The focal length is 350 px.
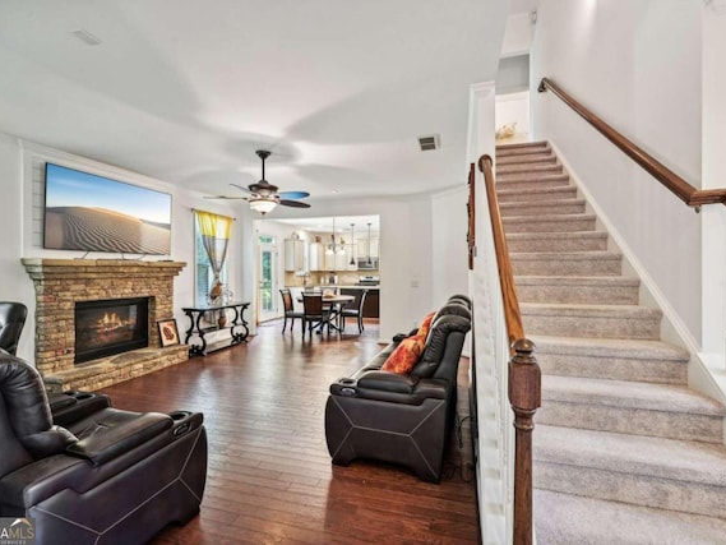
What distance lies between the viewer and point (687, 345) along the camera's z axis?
186 centimetres

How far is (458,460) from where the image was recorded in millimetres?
2560

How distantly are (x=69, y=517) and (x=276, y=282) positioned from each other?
8.66 meters

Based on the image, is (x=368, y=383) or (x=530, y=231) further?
(x=530, y=231)

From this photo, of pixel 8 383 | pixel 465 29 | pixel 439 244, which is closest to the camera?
pixel 8 383

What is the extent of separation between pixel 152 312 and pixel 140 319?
0.20m

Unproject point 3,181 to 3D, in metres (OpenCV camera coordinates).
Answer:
(-3.74, -0.94, 3.63)

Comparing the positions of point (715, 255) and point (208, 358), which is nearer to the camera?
point (715, 255)

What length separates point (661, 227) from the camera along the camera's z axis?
2.12 meters

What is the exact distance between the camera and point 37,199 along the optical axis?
393 centimetres

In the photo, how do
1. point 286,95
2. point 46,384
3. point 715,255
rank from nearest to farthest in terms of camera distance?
point 715,255 < point 286,95 < point 46,384

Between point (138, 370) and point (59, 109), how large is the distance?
3.17 m

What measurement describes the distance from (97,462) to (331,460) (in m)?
1.50

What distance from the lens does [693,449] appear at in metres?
1.52

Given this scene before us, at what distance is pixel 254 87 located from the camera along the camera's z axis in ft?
8.68

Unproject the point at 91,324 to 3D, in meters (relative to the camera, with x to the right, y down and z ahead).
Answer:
(-3.57, 0.69, 4.59)

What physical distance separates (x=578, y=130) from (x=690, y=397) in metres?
2.70

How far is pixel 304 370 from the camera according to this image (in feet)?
15.6

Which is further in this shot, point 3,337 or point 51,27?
point 3,337

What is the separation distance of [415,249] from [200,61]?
4777 mm

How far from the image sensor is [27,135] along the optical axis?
3.63m

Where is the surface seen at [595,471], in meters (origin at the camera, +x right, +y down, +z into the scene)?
(0.98, 0.84, 1.48)

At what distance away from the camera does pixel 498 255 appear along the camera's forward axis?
140 centimetres
